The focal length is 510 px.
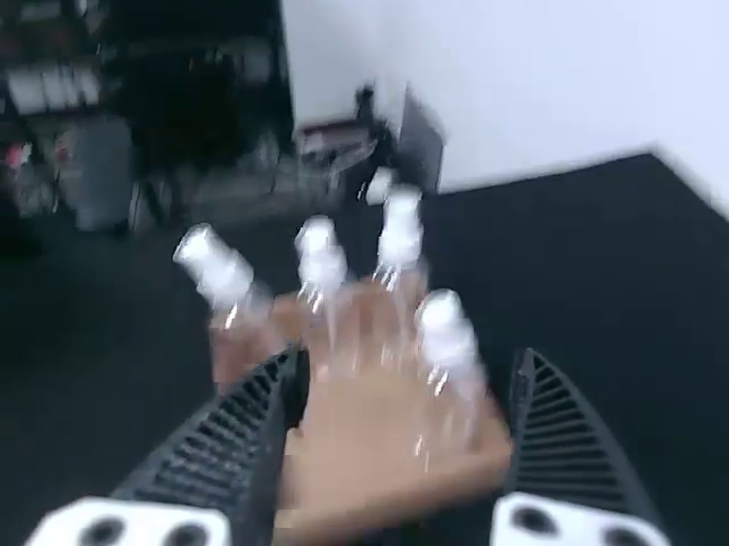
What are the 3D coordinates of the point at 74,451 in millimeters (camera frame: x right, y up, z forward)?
(-186, -110, 320)

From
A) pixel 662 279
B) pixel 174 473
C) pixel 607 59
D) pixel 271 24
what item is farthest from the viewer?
pixel 271 24

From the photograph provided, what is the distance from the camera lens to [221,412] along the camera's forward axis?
10.2cm

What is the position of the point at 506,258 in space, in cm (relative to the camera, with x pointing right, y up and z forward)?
(10.9, 1.2, 42.3)

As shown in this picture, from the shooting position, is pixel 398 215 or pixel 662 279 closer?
pixel 398 215

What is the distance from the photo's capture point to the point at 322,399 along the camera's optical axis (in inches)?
13.52

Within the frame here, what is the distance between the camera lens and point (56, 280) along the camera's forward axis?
1.340ft

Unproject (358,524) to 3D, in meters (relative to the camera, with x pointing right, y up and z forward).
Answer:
(-0.009, -0.141, 0.288)

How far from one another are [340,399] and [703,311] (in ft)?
0.91

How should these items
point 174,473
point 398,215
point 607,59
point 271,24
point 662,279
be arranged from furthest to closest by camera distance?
point 271,24, point 607,59, point 662,279, point 398,215, point 174,473

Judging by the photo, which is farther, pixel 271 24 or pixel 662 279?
pixel 271 24

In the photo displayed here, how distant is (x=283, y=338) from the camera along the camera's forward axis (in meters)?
0.36

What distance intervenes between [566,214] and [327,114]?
1227mm

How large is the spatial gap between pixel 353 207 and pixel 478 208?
0.371 feet

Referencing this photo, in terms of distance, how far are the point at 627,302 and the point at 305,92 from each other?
1326mm

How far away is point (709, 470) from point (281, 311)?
289 millimetres

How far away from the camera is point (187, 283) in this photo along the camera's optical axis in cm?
40.8

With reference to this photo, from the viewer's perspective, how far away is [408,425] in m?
0.33

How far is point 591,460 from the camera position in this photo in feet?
0.29

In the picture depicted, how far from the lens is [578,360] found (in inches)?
14.33

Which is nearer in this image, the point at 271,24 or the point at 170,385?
the point at 170,385

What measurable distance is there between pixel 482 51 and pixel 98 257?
0.63 metres

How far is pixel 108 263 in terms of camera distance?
418mm
